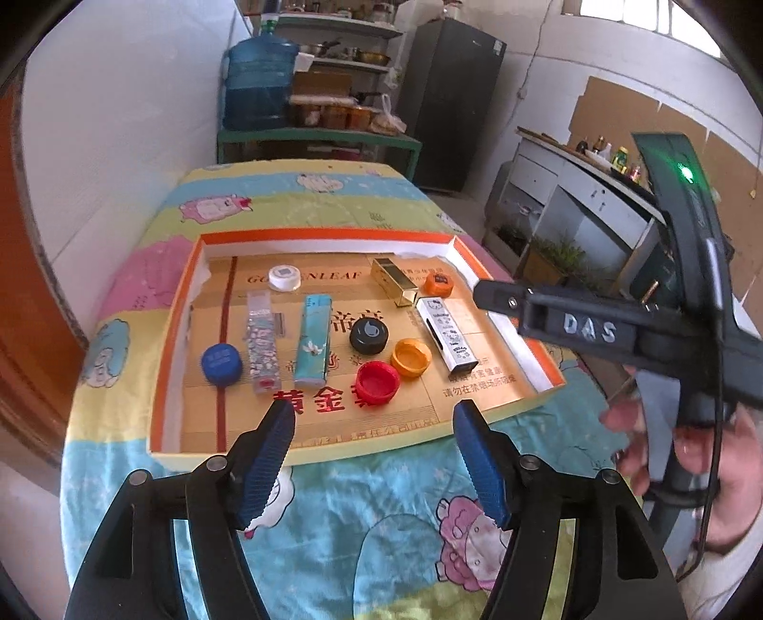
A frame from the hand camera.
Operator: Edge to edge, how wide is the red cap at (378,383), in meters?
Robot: 0.031m
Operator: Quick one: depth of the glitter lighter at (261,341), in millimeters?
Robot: 191mm
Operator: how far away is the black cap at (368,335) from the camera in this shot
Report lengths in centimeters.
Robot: 22.5cm
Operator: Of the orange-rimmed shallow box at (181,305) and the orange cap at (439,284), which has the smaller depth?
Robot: the orange-rimmed shallow box
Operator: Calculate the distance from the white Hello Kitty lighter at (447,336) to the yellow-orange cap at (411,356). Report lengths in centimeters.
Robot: 3.8cm
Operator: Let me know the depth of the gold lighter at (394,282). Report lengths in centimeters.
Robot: 27.0cm
